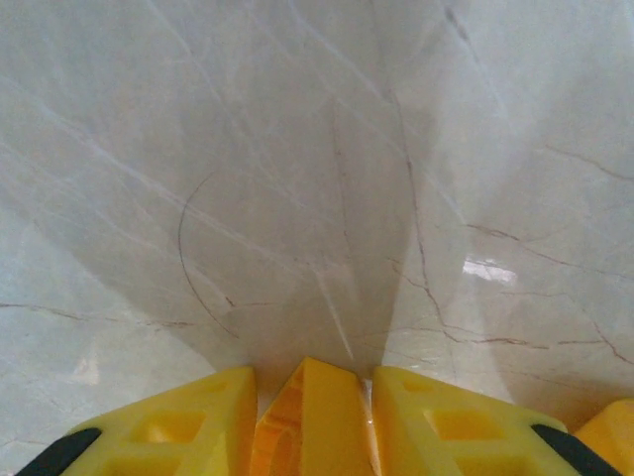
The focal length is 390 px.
Distance from camera to the yellow lego at pixel 310,421: does it exceed 3 cm? True or false?

true

How much distance separates the camera from the spot at pixel 475,294 in centimeters?

7.8 cm

Depth estimate for the spot at pixel 241,335, please. [centimeters]

8.5 cm

Give me the range from the camera to the spot at pixel 590,430. [centimeters]

9.4 cm

Can you tell how far the spot at pixel 311,312 is from the camera in centimeters?

8.1 cm

How far is the spot at pixel 441,342 from where the picture was taken in centimeters?

8.5 cm

What's the depth to the spot at pixel 289,247 in centimeters?

7.2 cm

